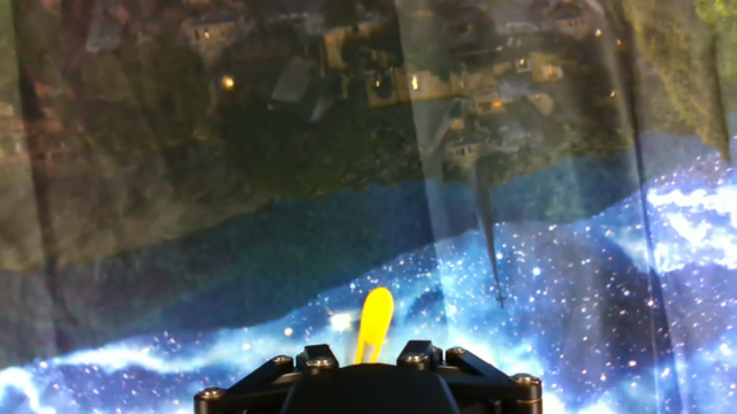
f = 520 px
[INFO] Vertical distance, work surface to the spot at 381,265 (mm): 0
